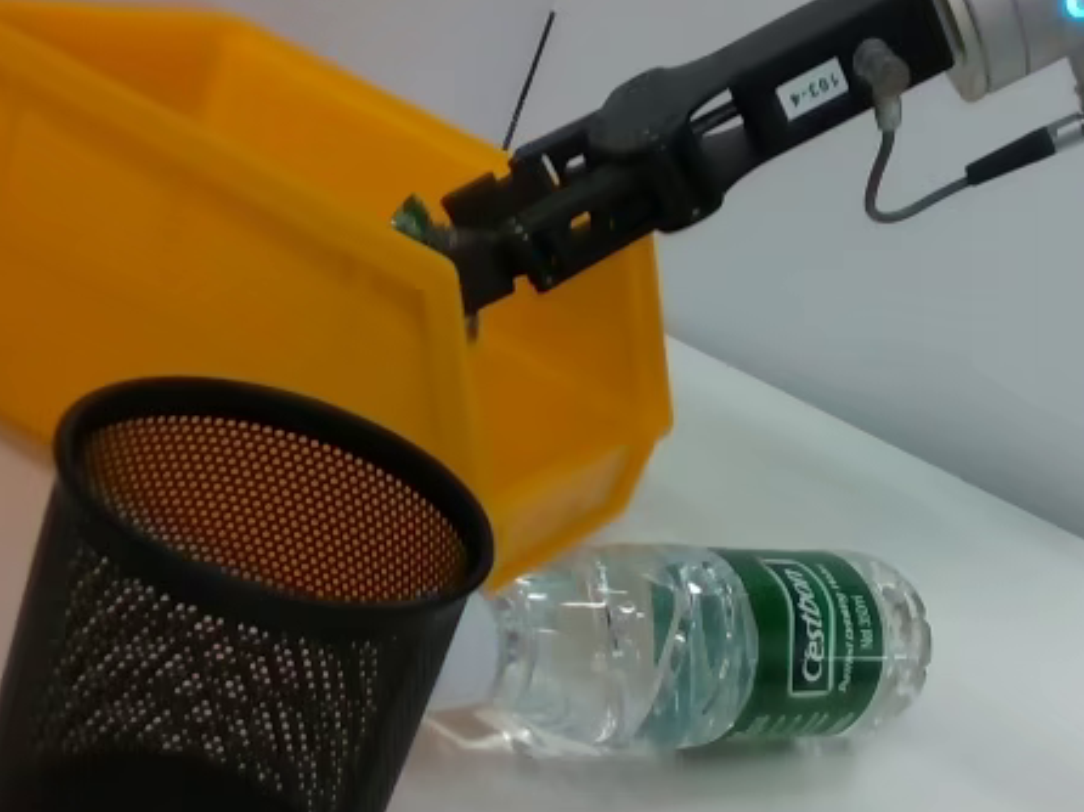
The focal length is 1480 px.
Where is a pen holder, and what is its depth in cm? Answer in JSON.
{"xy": [215, 730], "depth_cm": 26.7}
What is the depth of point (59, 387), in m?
0.458
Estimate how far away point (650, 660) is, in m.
0.412
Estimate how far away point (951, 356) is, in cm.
82.1
